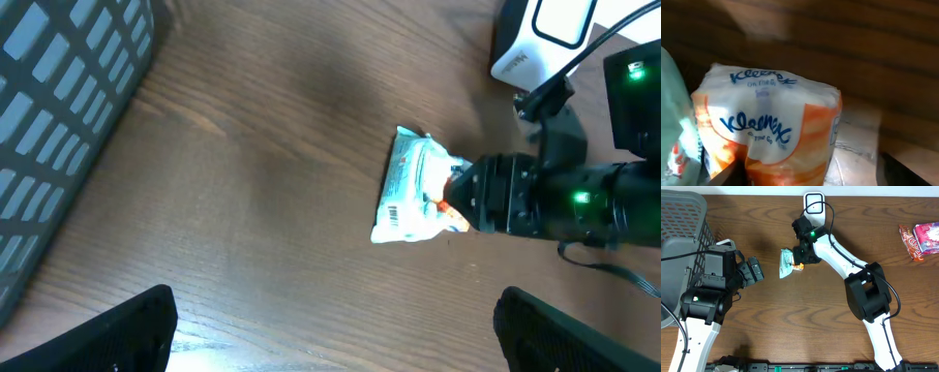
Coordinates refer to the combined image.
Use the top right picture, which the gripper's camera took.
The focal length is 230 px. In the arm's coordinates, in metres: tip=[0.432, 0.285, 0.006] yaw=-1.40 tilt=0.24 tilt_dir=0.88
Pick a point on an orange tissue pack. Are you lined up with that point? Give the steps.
Orange tissue pack: pixel (771, 136)
Going straight down, the gripper lands at: (803, 176)
Offset right in the picture ≈ -0.008 m
Offset up in the picture ≈ 0.024 m
Picture right, in the arm's axes = (cos(yaw), sin(yaw)) = (cos(-1.40), sin(-1.40)) = (0.170, -0.985)
Picture up, in the arm's axes = (-sin(yaw), cos(yaw)) = (0.985, 0.170)
Move = offset right × picture right + offset up × picture up = -0.008 × (0.170, -0.985) + 0.024 × (0.985, 0.170) = (0.022, 0.012) m
Target = tip + move = (0.432, 0.285) + (0.022, 0.012) = (0.454, 0.297) m
Length of the move = √(0.022² + 0.012²) = 0.025 m
Lined up (within 0.02 m)? 0.025 ≥ 0.02, so no
